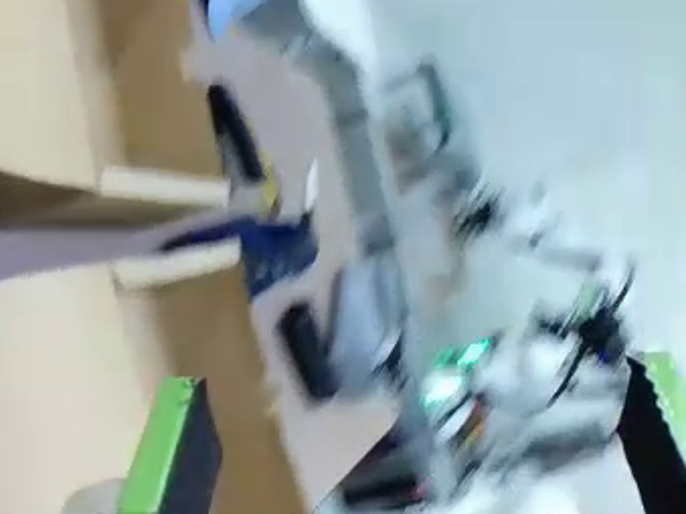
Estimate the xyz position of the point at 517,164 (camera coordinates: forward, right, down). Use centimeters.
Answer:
(340.0, 82.6, -43.3)

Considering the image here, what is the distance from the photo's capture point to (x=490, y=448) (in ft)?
7.930

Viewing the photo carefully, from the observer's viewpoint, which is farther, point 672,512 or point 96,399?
point 96,399

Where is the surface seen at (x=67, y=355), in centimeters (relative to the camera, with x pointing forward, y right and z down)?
(34.9, -13.8, 5.1)

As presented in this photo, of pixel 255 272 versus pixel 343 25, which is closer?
pixel 255 272

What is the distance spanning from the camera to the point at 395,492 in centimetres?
236.0

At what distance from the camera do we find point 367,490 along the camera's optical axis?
2.372 meters

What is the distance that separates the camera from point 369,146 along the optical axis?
2.037m

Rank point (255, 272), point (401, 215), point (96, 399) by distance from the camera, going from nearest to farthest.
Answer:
point (96, 399)
point (255, 272)
point (401, 215)

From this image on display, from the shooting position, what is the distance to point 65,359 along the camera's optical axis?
1.139 feet

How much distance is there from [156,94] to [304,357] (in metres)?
0.376

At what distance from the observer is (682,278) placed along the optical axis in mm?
3216

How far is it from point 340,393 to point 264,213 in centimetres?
26.4

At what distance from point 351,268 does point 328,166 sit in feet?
0.605

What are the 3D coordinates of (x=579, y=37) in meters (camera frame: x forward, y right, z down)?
(3.337, 1.153, -1.062)

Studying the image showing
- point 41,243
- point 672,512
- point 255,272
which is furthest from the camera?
point 255,272

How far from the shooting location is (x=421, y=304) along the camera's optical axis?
2122 mm

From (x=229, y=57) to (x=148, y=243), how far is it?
361 millimetres

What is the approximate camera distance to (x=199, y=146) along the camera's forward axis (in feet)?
1.900

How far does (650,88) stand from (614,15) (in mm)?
409

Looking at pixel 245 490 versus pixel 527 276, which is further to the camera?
pixel 527 276

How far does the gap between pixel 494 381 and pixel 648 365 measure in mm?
2193

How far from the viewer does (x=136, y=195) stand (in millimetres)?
436
